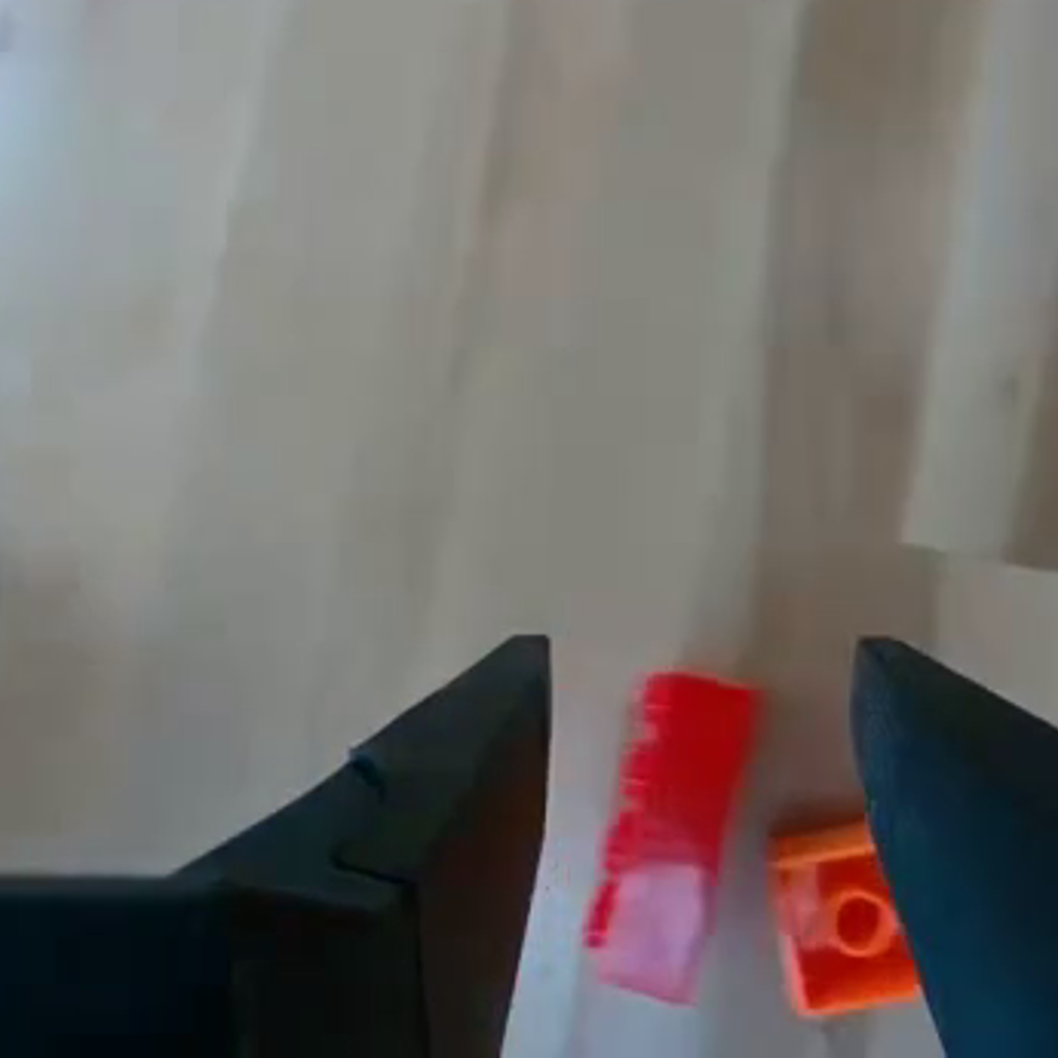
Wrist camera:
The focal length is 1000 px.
I want to know how far the red block located at (651, 921) is from the camera.
1. 213 millimetres 2. 128 millimetres 3. 77 millimetres
Answer: 1. 213 millimetres
How wide should I open the fingers to get around the red block located at (651, 921)?
1. 11 millimetres 2. 24 millimetres 3. 53 millimetres
Answer: 2. 24 millimetres
Camera distance of the orange block located at (847, 955)?
1. 308 millimetres 2. 212 millimetres
Answer: 2. 212 millimetres
